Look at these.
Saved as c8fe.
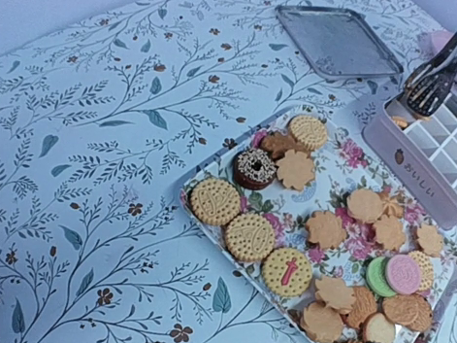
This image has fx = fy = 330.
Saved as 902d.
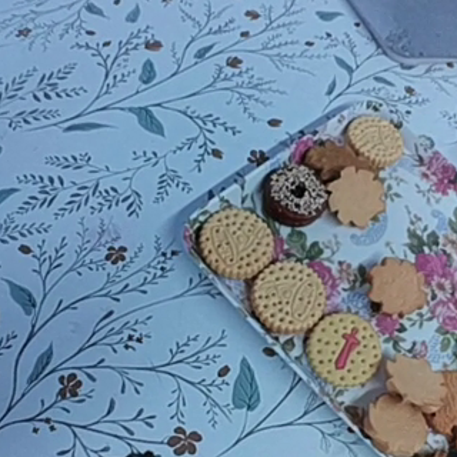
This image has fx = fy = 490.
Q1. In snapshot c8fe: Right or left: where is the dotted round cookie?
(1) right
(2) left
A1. (1)

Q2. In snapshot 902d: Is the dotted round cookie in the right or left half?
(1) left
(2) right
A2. (2)

